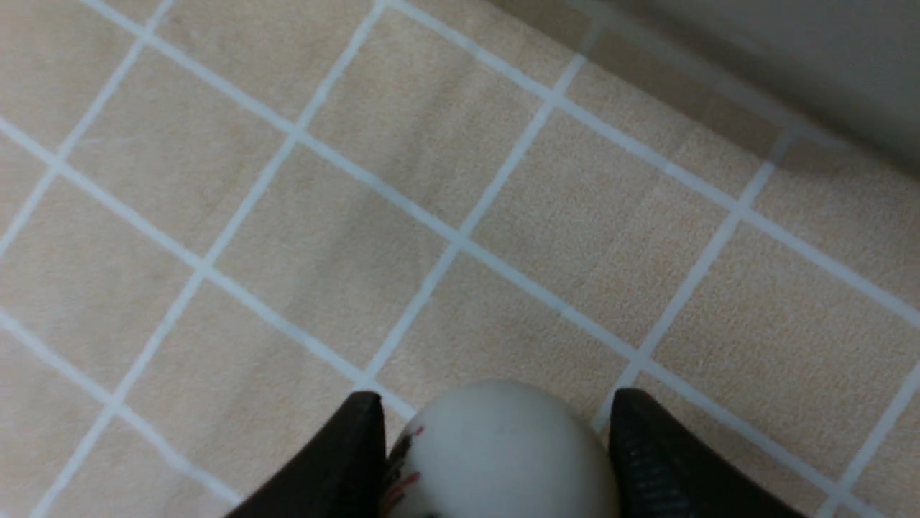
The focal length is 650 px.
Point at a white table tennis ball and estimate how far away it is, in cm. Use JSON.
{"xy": [497, 455], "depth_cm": 9.6}
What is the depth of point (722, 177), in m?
0.143
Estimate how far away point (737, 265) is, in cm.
14.0
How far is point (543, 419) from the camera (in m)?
0.102
